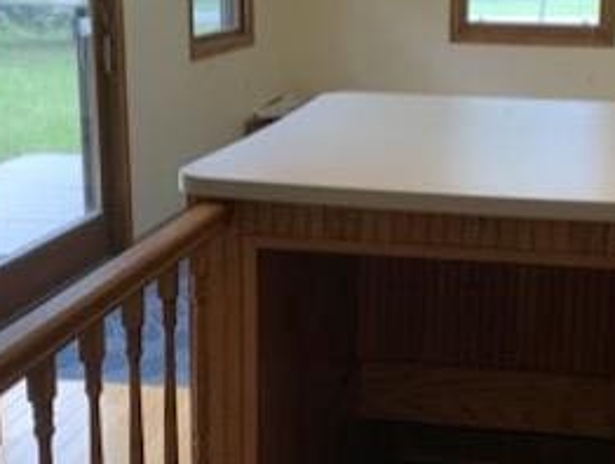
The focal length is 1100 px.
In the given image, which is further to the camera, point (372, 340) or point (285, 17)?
point (285, 17)

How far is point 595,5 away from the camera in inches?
280

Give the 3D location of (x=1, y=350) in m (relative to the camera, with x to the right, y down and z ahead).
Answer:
(-0.37, 0.15, 1.40)

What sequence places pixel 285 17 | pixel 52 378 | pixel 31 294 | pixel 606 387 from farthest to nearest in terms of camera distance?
1. pixel 285 17
2. pixel 31 294
3. pixel 606 387
4. pixel 52 378

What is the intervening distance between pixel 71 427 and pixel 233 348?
91 cm

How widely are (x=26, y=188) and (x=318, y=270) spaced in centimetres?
203

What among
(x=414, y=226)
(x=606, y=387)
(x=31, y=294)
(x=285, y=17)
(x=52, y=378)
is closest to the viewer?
(x=52, y=378)

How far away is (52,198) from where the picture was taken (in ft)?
15.2

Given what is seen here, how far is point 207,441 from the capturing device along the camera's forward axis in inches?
91.4

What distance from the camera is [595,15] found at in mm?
7125

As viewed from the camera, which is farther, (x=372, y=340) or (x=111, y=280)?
(x=372, y=340)

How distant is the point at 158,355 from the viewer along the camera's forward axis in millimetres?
3596

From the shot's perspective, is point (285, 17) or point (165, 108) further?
point (285, 17)

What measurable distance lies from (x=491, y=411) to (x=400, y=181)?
50.7 inches

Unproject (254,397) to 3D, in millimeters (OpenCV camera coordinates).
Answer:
(-107, 345, 2320)

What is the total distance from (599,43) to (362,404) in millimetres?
4608

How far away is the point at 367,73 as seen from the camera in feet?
24.9

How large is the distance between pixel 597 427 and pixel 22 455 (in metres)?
1.58

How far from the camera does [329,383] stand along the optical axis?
9.71ft

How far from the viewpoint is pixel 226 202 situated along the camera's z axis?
2.20 meters

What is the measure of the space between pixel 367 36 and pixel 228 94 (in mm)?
1511

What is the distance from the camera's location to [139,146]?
513 cm

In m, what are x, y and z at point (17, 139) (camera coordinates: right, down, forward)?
(-1.08, -0.35, 4.28)
